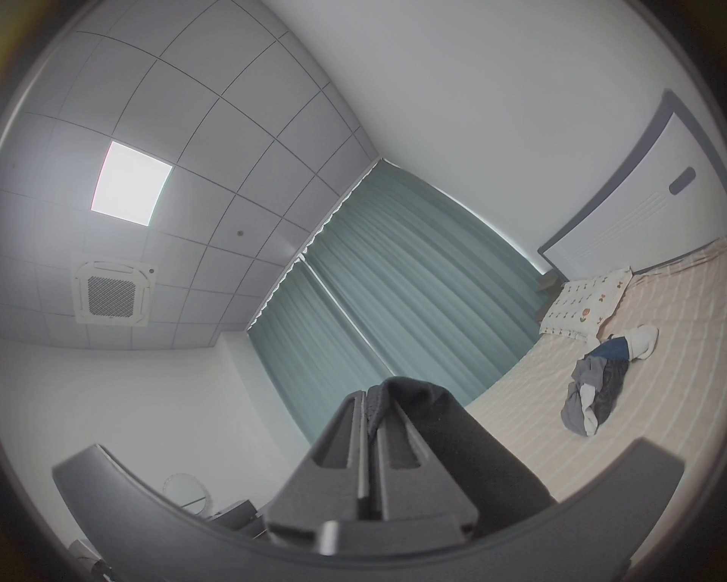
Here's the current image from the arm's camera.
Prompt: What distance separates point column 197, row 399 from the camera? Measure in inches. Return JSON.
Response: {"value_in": 74.4}

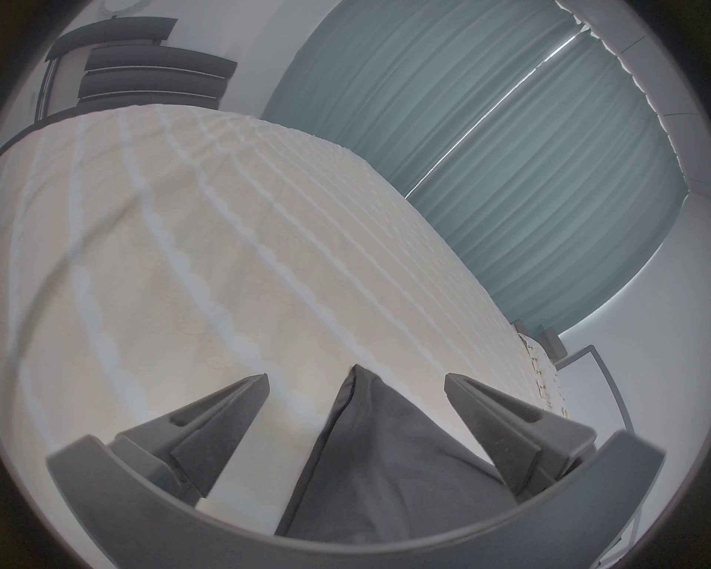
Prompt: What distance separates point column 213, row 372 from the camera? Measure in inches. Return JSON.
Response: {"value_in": 3.9}

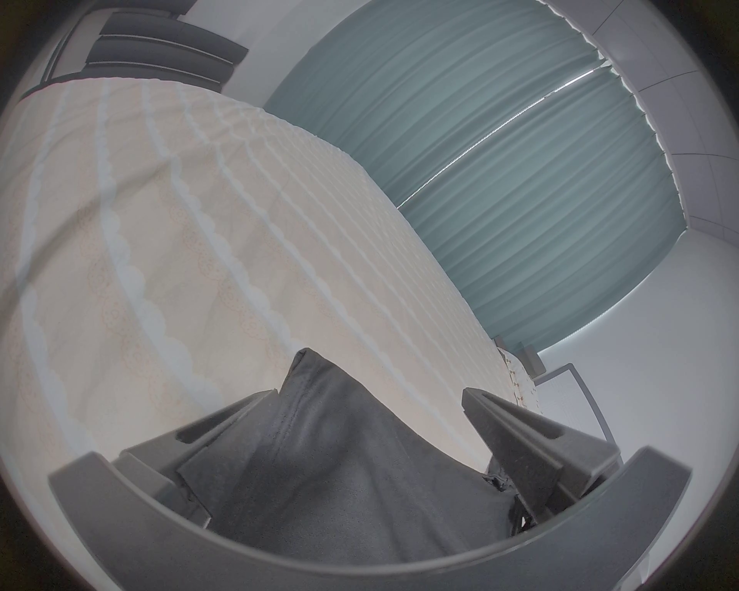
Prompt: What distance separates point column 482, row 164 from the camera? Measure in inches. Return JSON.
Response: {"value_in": 42.2}

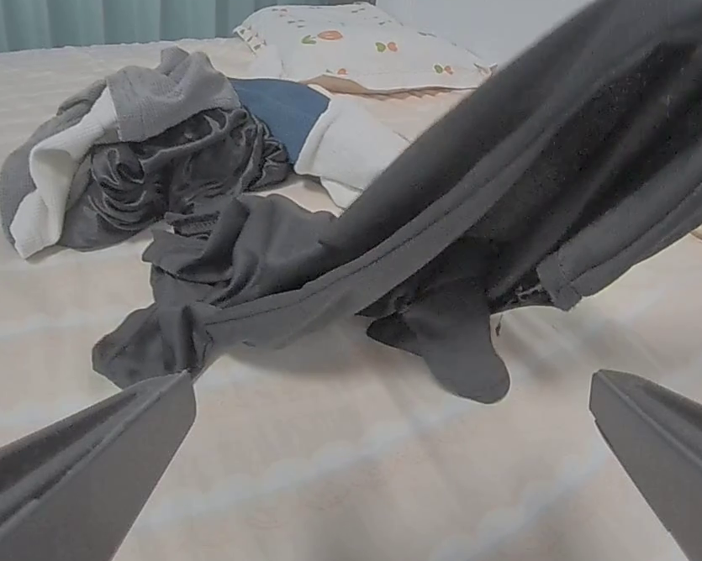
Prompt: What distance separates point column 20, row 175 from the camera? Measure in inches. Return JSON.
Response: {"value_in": 13.2}

